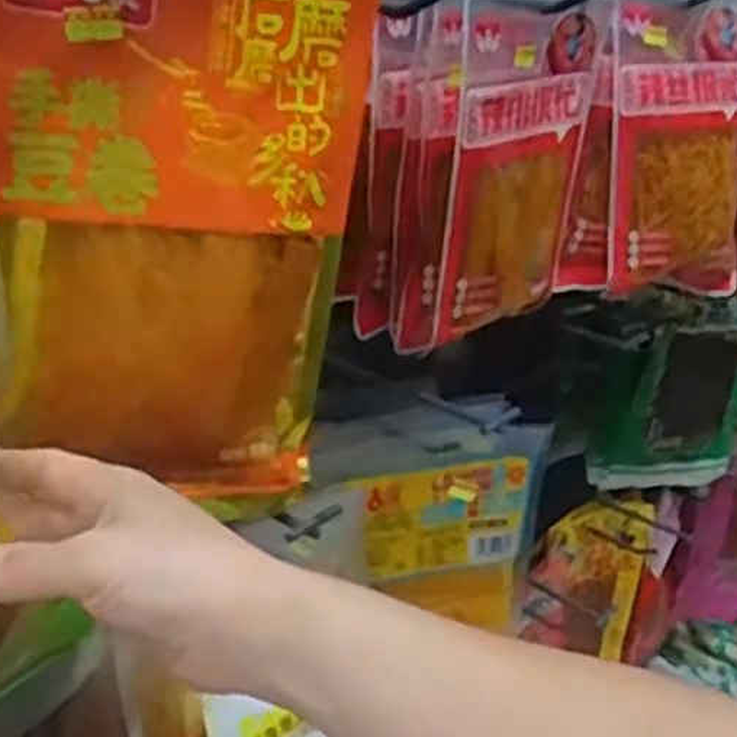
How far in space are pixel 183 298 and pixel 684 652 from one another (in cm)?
130.2

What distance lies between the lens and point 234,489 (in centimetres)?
51.0

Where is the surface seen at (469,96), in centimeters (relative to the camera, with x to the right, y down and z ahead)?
(6.0, -16.1, 62.2)

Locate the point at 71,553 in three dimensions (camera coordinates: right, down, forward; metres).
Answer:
(-0.097, 0.060, 0.351)

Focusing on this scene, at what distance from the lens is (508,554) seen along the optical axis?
75.4 centimetres

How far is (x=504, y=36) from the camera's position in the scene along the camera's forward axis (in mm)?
632

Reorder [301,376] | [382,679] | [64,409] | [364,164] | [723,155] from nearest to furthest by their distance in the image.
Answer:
1. [382,679]
2. [64,409]
3. [301,376]
4. [364,164]
5. [723,155]

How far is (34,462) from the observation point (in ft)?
1.338

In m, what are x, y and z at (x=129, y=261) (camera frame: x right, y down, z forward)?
(-0.101, -0.045, 0.451)

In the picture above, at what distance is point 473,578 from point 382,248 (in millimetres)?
240

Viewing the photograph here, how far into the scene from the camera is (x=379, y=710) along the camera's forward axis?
1.114 ft

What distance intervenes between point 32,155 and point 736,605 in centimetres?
126.4

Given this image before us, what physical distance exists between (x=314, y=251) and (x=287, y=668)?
0.203 meters

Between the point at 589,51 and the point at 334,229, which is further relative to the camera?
the point at 589,51

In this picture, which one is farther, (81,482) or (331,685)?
(81,482)

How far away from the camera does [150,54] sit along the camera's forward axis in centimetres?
42.7

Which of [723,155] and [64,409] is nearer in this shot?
[64,409]

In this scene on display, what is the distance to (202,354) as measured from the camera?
47.7 centimetres

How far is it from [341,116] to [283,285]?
0.263 feet

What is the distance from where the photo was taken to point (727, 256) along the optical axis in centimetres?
82.4

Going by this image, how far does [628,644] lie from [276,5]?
3.438 feet

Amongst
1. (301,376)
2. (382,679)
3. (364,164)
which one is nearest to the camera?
(382,679)

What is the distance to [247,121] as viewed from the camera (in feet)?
1.479
